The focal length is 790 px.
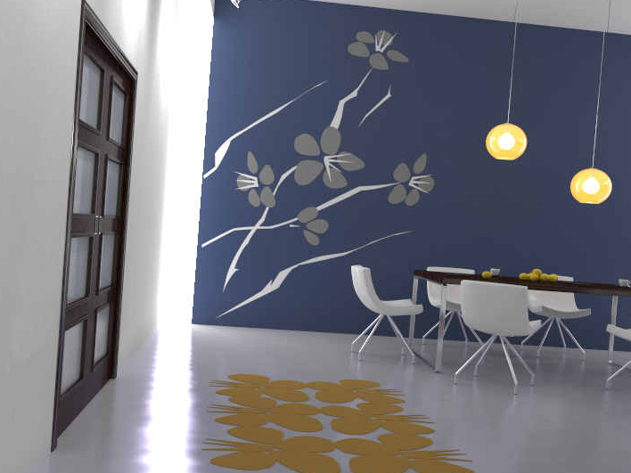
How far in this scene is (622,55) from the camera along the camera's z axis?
8685mm

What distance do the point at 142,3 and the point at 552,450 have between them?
12.6 feet

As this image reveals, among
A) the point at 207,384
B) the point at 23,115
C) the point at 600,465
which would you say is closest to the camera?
the point at 23,115

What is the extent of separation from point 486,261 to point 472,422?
4.01 meters

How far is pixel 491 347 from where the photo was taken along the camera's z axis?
8224 mm

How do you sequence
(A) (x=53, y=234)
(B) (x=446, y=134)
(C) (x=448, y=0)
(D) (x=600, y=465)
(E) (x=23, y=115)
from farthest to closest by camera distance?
(B) (x=446, y=134) → (C) (x=448, y=0) → (D) (x=600, y=465) → (A) (x=53, y=234) → (E) (x=23, y=115)

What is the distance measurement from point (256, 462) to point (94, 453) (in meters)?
0.74

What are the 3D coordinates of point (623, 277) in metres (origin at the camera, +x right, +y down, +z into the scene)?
(3.43, 0.46, 8.73)

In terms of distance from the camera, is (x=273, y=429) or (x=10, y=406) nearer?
(x=10, y=406)

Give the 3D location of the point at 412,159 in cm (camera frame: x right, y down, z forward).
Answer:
(104, -82, 851)

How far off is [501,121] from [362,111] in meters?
1.53

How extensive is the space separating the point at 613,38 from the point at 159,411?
670 centimetres

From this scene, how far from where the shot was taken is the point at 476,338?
8.60 meters

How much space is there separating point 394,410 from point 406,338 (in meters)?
3.52

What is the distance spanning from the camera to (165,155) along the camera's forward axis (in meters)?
7.44

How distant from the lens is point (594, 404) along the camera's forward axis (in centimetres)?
560

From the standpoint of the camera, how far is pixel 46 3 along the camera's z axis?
3.01 m

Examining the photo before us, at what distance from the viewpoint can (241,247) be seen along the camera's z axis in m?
8.36

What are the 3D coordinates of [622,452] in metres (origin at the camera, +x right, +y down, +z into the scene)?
(1.70, 1.20, 4.33)

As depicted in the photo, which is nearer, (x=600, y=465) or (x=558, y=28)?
(x=600, y=465)

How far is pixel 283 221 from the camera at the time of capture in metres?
8.40

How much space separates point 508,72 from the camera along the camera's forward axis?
8578 mm

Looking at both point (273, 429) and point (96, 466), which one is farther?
point (273, 429)
